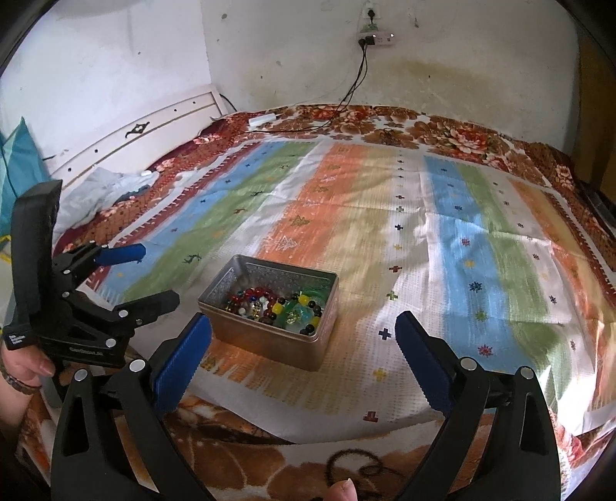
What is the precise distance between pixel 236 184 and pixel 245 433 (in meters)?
0.582

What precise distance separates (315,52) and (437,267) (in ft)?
3.736

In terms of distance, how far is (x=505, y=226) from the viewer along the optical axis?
0.395 meters

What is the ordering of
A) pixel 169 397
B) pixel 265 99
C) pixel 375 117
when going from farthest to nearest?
pixel 265 99 > pixel 375 117 > pixel 169 397

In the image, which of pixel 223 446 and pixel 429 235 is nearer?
pixel 223 446

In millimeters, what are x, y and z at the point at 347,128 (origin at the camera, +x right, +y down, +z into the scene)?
(167, -516, 885)

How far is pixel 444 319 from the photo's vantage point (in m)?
0.268

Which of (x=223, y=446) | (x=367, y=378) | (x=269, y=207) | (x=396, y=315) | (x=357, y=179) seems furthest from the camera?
(x=357, y=179)

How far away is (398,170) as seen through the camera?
0.604 m

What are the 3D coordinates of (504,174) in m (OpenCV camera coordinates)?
(0.726, -0.290, 0.611)

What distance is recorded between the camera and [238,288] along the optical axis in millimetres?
311

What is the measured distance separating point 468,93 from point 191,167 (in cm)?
124.4

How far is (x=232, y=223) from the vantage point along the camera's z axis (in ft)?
1.521

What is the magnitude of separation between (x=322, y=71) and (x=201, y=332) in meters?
1.246

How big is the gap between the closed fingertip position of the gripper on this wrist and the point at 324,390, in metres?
0.135

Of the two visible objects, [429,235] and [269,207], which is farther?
[269,207]

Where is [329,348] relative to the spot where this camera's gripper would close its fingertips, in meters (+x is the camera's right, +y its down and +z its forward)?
(0.025, 0.073, 0.126)

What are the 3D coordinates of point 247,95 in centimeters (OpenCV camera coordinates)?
(-34.9, -91.4, 113.2)

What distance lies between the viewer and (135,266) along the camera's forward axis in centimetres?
38.1

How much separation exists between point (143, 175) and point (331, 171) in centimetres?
68.6

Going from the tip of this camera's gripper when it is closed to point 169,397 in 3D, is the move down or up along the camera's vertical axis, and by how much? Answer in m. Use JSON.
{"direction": "down", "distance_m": 0.017}

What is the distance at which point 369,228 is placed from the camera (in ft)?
1.393

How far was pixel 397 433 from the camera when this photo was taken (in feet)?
0.501

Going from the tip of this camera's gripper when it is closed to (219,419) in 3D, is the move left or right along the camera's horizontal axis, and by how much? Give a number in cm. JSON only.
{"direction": "left", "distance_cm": 8.4}

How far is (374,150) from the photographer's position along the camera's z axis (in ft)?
2.356

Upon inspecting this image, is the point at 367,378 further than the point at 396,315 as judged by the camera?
No

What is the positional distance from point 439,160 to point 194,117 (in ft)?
3.949
